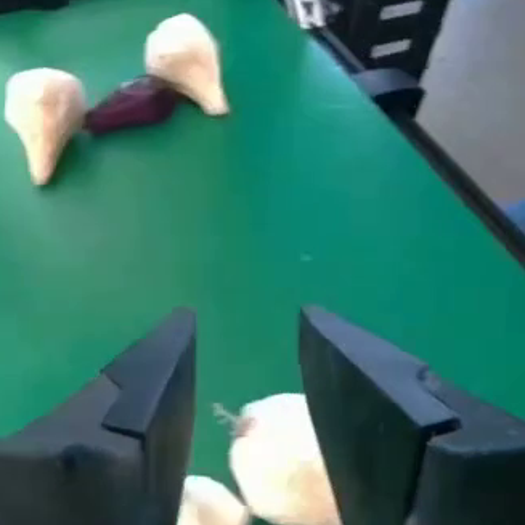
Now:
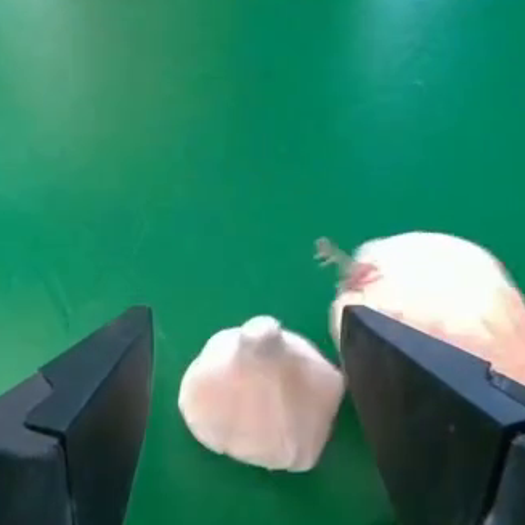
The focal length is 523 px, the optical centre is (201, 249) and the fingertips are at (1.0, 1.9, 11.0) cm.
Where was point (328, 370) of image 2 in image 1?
[232, 505]
